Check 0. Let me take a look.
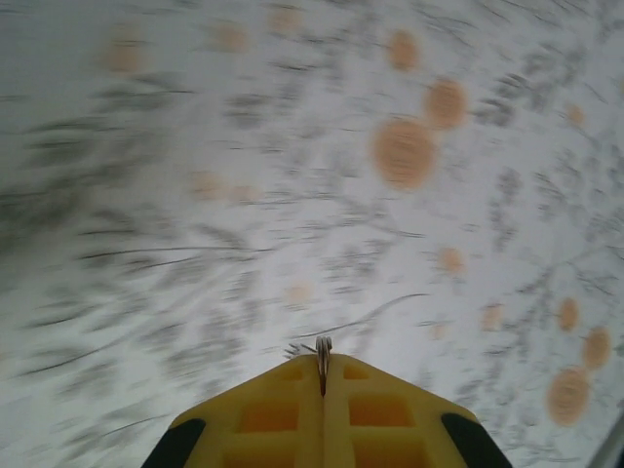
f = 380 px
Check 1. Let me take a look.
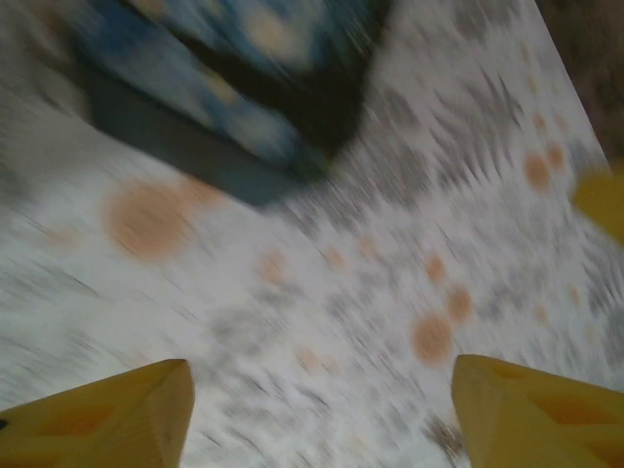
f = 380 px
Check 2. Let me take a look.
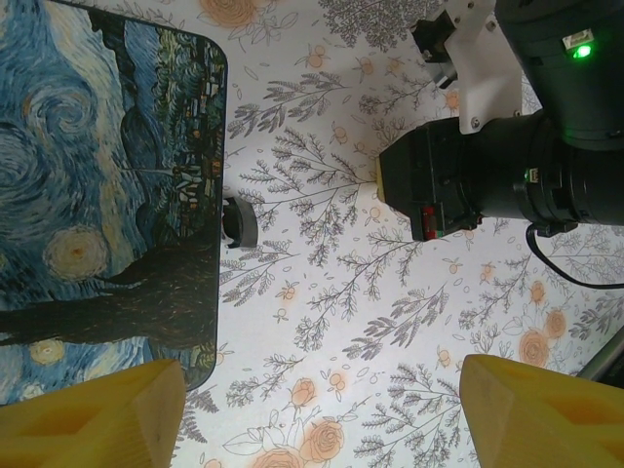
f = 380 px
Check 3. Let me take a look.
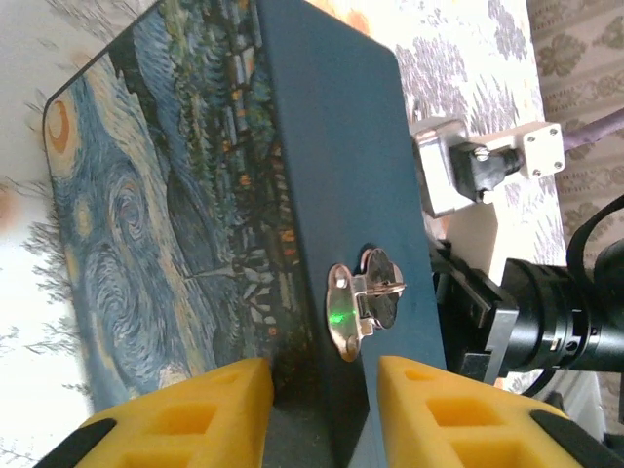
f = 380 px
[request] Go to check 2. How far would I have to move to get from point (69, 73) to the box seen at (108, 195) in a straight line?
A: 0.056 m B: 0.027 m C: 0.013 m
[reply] A
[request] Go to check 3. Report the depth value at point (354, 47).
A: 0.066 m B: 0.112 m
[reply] B
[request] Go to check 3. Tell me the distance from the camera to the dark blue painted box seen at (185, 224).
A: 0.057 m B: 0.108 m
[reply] B
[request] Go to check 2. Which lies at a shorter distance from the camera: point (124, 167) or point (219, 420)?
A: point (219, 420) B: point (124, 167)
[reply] B
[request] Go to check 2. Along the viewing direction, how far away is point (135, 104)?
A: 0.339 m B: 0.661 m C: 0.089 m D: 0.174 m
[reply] D
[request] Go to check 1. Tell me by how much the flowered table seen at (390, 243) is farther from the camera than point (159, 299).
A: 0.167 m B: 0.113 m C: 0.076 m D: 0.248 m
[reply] C
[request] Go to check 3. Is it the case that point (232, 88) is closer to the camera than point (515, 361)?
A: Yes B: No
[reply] A
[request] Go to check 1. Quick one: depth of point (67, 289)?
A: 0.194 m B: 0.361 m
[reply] A
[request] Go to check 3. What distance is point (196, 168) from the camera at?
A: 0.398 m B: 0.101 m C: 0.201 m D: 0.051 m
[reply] B
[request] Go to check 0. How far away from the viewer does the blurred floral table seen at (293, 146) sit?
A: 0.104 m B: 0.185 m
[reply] B
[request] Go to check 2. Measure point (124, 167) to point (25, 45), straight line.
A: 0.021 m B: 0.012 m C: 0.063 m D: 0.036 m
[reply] C
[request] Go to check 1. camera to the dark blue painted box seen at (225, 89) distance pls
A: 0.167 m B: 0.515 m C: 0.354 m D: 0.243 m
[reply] A
